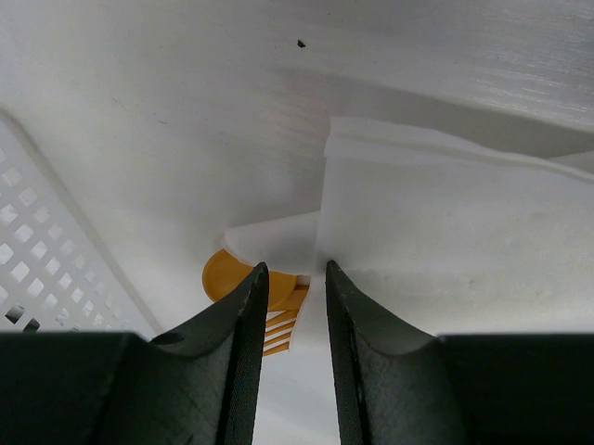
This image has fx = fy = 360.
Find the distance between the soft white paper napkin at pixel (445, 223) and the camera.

132 mm.

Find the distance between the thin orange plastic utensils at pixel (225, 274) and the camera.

174 mm.

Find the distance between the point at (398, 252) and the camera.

146 mm.

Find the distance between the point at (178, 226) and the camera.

179 mm.

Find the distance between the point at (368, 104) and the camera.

113 mm.

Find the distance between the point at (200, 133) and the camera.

139 mm.

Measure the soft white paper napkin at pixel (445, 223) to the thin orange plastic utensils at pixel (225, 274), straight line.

102 mm.

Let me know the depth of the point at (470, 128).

108 mm.

